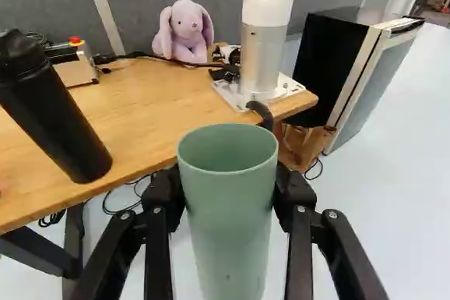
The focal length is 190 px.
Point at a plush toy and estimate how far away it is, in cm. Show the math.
Position in the image: (184, 35)
Endpoints: (160, 24), (212, 39)
Span in pixels = sqrt((212 - 160)**2 + (39 - 24)**2) = 54 px
Real span ~ 19.2 cm
Distance = focal length * real span / span in pixels = 190 * 19.2 / 54 = 67.6 cm
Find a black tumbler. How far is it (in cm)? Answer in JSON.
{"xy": [23, 93], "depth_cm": 21.4}
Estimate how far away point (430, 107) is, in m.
1.80
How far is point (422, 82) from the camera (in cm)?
219.0
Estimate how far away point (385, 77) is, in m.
1.08
